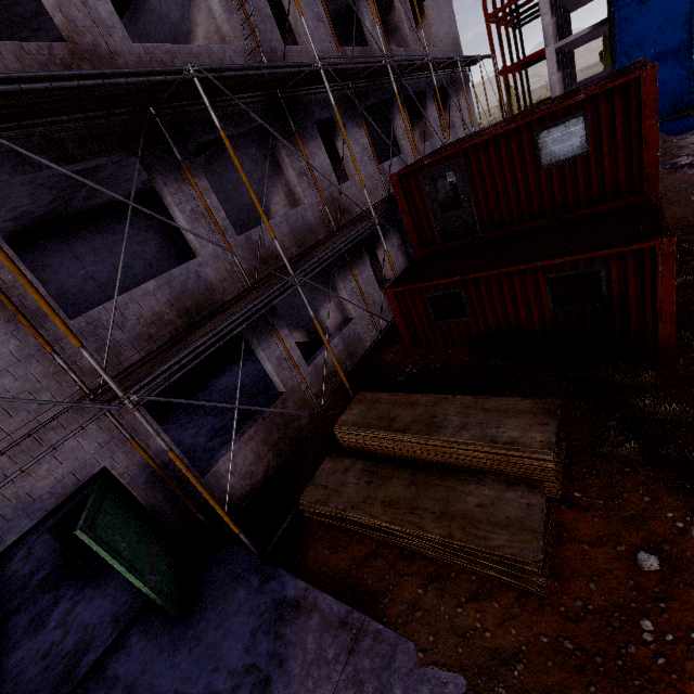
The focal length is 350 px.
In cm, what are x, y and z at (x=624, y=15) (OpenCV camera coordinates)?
(1890, -2260, 2367)

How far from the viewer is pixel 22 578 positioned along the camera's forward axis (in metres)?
8.79

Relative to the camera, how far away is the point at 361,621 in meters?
5.23

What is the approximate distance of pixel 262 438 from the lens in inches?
346

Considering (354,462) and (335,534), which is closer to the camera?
(335,534)

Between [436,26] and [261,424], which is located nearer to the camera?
[261,424]

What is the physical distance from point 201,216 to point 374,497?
22.9 feet

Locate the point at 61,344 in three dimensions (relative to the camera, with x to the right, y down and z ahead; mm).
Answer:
(-4738, -45, 5754)

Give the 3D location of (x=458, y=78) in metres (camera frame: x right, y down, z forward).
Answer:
(6.88, -16.62, 21.48)

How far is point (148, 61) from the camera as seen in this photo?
7066 mm

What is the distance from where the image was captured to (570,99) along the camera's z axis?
780cm

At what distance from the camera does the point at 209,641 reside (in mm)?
5703

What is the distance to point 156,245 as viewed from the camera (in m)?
14.7

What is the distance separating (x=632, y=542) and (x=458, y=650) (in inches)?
111

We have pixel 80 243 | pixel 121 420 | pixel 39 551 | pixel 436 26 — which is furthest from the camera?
pixel 436 26

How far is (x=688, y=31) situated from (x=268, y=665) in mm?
38822

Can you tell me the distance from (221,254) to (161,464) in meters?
4.74

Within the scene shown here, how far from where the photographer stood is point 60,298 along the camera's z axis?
39.7ft

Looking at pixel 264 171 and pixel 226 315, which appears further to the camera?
pixel 264 171

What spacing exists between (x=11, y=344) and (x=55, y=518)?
582 centimetres

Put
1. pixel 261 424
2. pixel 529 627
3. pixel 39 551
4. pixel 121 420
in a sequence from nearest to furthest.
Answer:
pixel 529 627, pixel 121 420, pixel 261 424, pixel 39 551

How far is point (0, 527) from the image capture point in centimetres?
510

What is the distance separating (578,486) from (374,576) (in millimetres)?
3681
